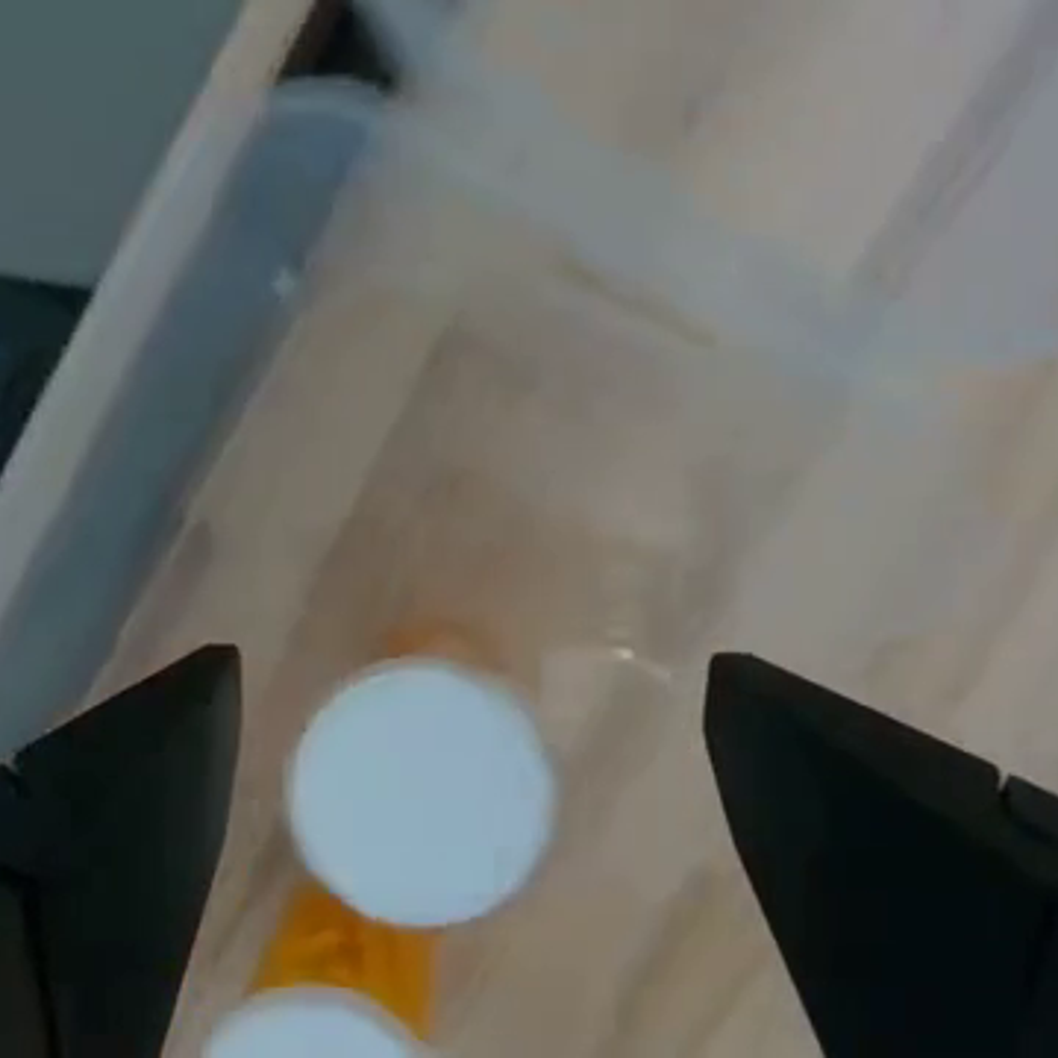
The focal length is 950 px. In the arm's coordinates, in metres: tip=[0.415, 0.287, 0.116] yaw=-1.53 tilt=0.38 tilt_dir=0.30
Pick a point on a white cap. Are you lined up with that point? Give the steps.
White cap: pixel (421, 780)
Going straight down, the gripper lands at: (503, 628)
Gap right in the picture ≈ -0.012 m
Gap up in the picture ≈ -0.019 m
Picture right, in the arm's axes = (cos(yaw), sin(yaw)) = (cos(-1.53), sin(-1.53)) = (0.041, -0.999)
Picture up, in the arm's axes = (-sin(yaw), cos(yaw)) = (0.999, 0.041)
Move = gap right × picture right + gap up × picture up = -0.012 × (0.041, -0.999) + (-0.019) × (0.999, 0.041) = (-0.019, 0.011) m
Target = tip + move = (0.415, 0.287) + (-0.019, 0.011) = (0.396, 0.298) m
Distance to move = √((-0.019)² + 0.011²) = 0.022 m
Lined up (within 0.02 m)? 0.022 ≥ 0.02, so no
